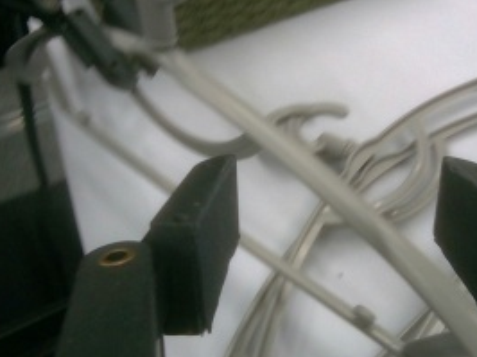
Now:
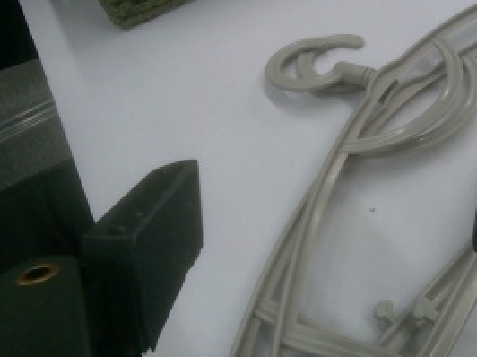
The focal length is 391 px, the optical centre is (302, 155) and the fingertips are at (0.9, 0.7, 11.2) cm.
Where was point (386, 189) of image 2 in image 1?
[355, 257]
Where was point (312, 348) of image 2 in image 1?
out of view
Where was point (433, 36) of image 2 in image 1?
[409, 117]
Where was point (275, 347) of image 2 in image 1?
out of view
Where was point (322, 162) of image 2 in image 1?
[302, 226]
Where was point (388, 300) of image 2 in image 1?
out of view
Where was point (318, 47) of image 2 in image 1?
[307, 112]
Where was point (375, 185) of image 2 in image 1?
[345, 254]
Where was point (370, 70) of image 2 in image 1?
[351, 144]
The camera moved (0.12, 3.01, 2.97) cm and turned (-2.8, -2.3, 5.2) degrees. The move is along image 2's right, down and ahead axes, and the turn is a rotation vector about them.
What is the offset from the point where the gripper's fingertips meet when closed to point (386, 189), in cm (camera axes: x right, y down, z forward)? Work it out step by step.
Same point in image 1: (355, 257)
Lens distortion: small
With the camera's turn undone = (355, 257) rotated by (2.8, 2.3, -5.2) degrees = (379, 232)
Disparity in y = 232 - 189 = 43 px
Pixels from centre = 232 - 155 = 77 px
Depth = (focal length * move down - pixels from centre * move ahead) / disparity = (391 * 3.01 - 77 * 2.97) / 43 = (1176.91 - 228.69) / 43 = 948.22 / 43 = 22.1 cm
Right of the camera = (x - centre x) * depth / focal length = (386 - 302) * 22.1 / 391 = 4.7 cm
Down from the camera = (y - centre y) * depth / focal length = (189 - 155) * 22.1 / 391 = 1.9 cm
From the fingertips = (right, down, depth) - fingertips = (4.7, 1.9, 22.1) - (0.9, 0.7, 11.2) = (3.8, 1.2, 10.9) cm
Is that point where the fingertips would close? no
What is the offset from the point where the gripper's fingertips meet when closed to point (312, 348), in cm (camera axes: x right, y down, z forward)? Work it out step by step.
Same point in image 1: out of view, so can't triangulate
Estimated depth ~ 16.8 cm
Right of the camera = (x - centre x) * depth / focal length = (312 - 302) * 16.8 / 391 = 0.4 cm
Down from the camera = (y - centre y) * depth / focal length = (348 - 155) * 16.8 / 391 = 8.3 cm
From the fingertips = (right, down, depth) - fingertips = (0.4, 8.3, 16.8) - (0.9, 0.7, 11.2) = (-0.5, 7.6, 5.6) cm
Is that point where the fingertips would close? no
